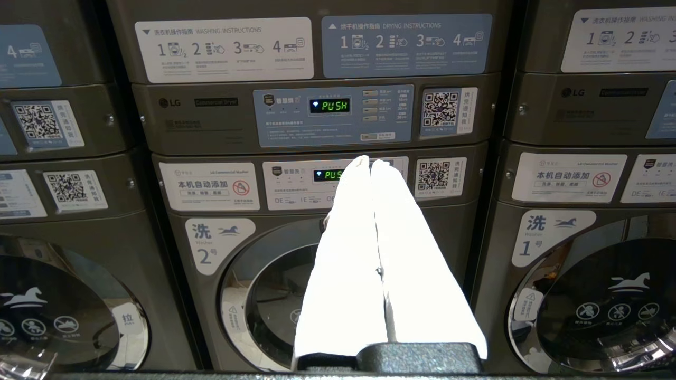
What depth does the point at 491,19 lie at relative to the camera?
575mm

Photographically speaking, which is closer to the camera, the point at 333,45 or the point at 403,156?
the point at 333,45

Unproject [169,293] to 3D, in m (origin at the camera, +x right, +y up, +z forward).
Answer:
(-0.420, -0.247, 0.857)

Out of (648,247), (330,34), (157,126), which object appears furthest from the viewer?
(648,247)

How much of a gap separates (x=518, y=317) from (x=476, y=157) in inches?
17.75

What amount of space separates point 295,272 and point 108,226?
16.26 inches

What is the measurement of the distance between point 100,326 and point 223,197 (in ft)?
1.767

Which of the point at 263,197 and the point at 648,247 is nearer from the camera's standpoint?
the point at 263,197

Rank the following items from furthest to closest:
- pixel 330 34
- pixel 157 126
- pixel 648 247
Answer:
pixel 648 247, pixel 157 126, pixel 330 34

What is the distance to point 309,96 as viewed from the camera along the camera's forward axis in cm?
60.3

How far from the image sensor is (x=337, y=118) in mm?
625

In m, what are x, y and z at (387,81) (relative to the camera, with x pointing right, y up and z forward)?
(0.086, 0.195, 0.602)

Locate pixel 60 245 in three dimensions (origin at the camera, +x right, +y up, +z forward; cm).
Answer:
(-60.4, -11.4, 75.0)

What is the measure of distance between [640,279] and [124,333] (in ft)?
4.186

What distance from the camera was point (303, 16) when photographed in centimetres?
54.7

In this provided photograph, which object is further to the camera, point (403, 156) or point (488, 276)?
point (488, 276)

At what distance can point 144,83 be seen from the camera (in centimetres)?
59.1

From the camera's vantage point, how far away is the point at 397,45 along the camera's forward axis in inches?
22.73

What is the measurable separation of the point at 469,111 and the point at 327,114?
10.43 inches

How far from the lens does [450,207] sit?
29.18 inches

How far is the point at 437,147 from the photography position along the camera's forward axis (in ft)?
2.204

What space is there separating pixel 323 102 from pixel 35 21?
0.476m

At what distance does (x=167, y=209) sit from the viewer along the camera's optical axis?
0.720m
